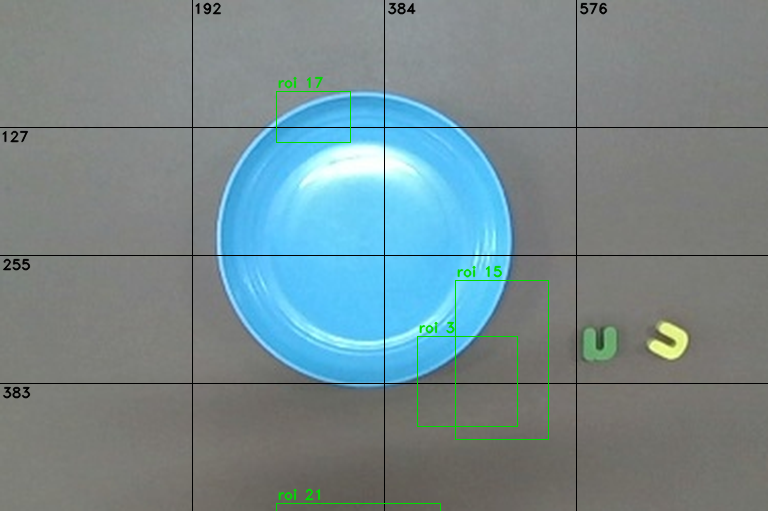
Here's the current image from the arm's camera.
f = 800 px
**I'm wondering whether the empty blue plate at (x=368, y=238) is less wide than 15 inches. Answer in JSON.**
{"answer": true}

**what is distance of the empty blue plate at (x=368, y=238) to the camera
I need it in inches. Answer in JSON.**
{"answer_in": 21.7}

